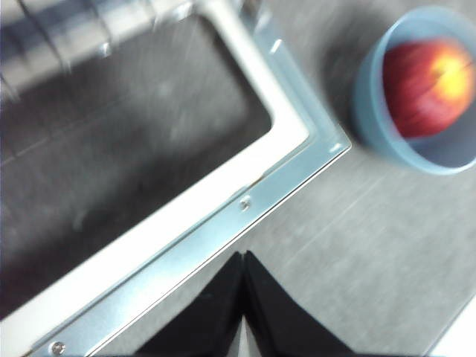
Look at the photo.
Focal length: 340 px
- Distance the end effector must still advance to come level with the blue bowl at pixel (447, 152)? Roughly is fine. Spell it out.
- One hundred fifty-eight millimetres.
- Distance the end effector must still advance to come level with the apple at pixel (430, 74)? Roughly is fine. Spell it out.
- One hundred forty-one millimetres.
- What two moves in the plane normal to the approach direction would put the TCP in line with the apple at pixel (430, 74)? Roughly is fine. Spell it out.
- One hundred twenty-eight millimetres right; fifty-seven millimetres up.
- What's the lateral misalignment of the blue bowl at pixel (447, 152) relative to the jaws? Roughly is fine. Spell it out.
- One hundred sixty-two millimetres right.
